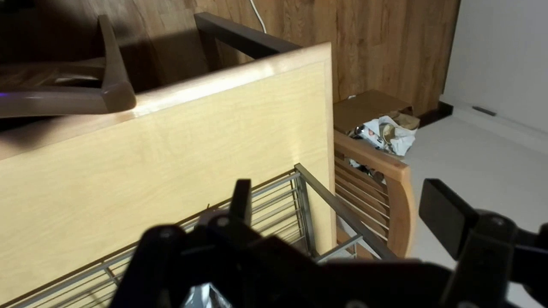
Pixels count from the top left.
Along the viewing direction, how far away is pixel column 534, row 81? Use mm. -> 1632 millimeters
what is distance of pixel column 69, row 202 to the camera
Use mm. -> 481 millimeters
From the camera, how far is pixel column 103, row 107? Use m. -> 0.386 meters
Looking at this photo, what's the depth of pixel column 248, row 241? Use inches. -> 4.0 inches
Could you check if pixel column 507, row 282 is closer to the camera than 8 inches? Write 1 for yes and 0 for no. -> 1
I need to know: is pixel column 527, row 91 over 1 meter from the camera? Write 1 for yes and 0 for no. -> 1
